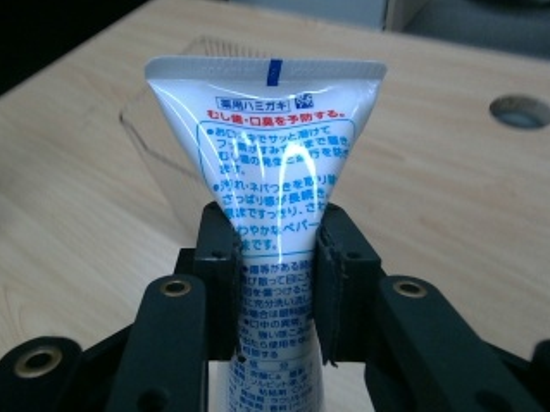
### Looking at this photo, what's the depth of the toothpaste tube @ <266, 161>? (in m) Answer in a sentence.
The toothpaste tube @ <266, 161> appears at a camera distance of 0.092 m.

### Let me know the depth of pixel <254, 200>. (in m) Answer in a sentence.
From where the picture was taken, pixel <254, 200> is about 0.091 m away.

### How far do you reckon the toothpaste tube @ <266, 161> is from pixel <311, 364>? (in m) Answer in a sentence.
The 3D distance between the toothpaste tube @ <266, 161> and pixel <311, 364> comes to 0.053 m.

### How much deeper does pixel <102, 71> sit in the image than pixel <259, 316>? (in m) Answer in a sentence.
Relative to the camera, pixel <102, 71> is deeper than pixel <259, 316> by 0.389 m.

### whether pixel <311, 364> is farther from the viewer than pixel <480, 271>
Answer yes or no.
no

### Can you tell how far pixel <428, 214> is from the camera? (in m) Answer in a sentence.
Seen from the camera, pixel <428, 214> lies at a depth of 0.296 m.

### Report the point-to-point distance between pixel <254, 200> and pixel <350, 18>. (in m) Answer in a sentence.
The distance from pixel <254, 200> to pixel <350, 18> is 1.625 m.

